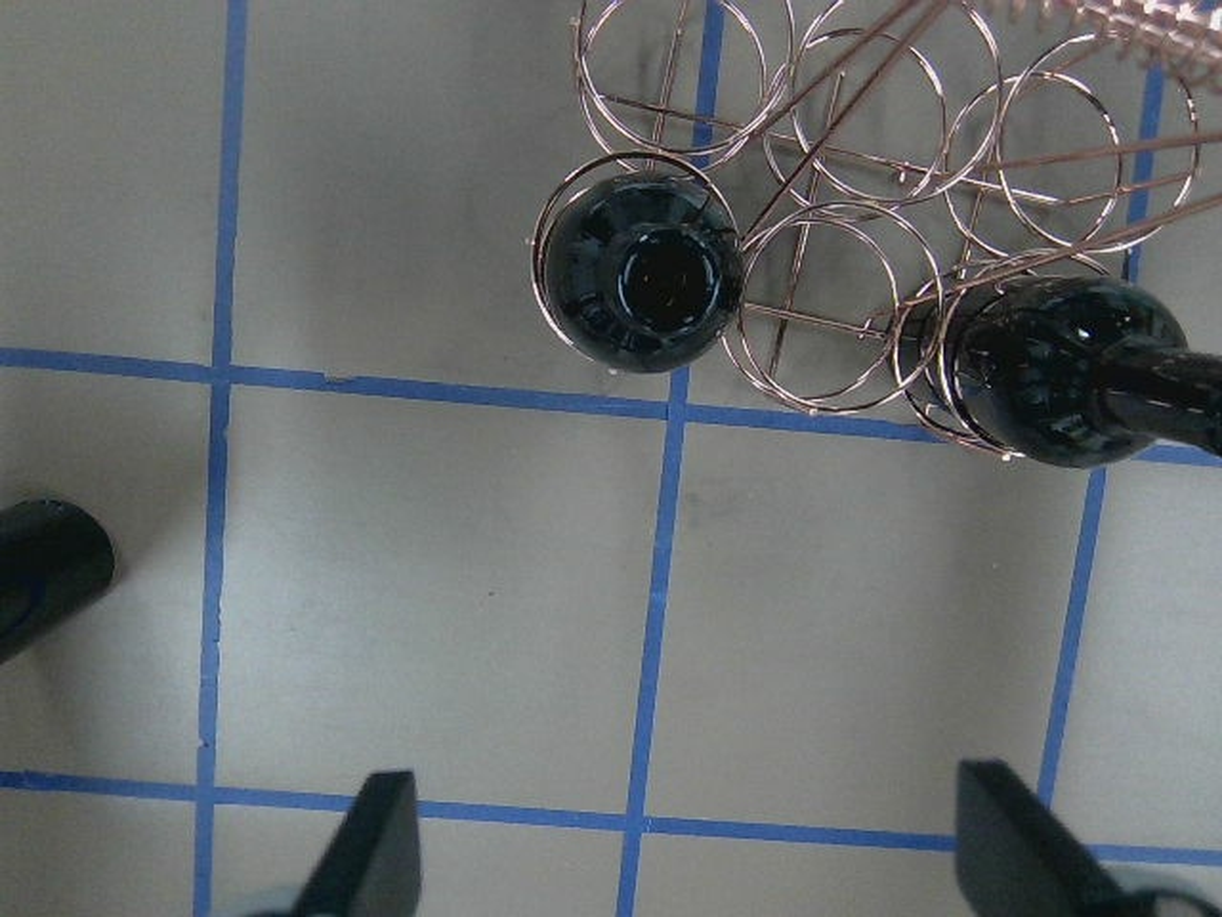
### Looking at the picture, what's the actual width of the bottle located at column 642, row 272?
Best guess: 2.7 inches.

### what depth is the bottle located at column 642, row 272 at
Estimated at 8.4 inches.

